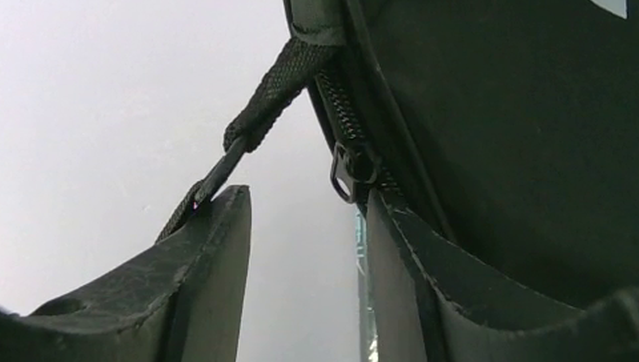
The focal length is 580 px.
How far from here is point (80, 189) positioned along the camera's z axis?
26.60 inches

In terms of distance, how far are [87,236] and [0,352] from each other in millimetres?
682

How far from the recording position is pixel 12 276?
64.9 cm

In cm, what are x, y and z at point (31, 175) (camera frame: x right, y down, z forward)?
(-33.2, -0.8, 66.5)

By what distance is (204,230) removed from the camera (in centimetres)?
10.9

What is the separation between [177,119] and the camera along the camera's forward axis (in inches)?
28.08

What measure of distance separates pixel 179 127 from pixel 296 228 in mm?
191

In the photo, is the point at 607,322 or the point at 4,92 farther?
the point at 4,92

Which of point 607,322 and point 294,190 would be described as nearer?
point 607,322

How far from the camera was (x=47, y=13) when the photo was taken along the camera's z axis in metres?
0.695

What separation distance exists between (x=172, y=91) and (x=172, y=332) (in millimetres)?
681

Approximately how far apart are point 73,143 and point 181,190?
0.138 meters

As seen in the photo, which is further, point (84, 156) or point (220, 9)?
point (220, 9)

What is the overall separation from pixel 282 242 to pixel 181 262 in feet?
2.067

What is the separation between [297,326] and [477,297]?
2.133 ft

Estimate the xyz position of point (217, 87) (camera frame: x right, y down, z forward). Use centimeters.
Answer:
(-13.0, -12.0, 73.1)

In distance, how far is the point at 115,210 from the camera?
2.236 ft

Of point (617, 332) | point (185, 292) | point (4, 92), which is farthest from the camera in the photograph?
point (4, 92)

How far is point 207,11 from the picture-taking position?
0.742m

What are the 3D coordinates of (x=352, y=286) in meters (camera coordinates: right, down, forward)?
(0.041, 0.129, 0.731)

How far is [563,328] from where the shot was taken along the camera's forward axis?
41 millimetres

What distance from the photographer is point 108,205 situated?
0.681 meters

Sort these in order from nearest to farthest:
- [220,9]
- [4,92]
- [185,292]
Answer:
[185,292] → [4,92] → [220,9]
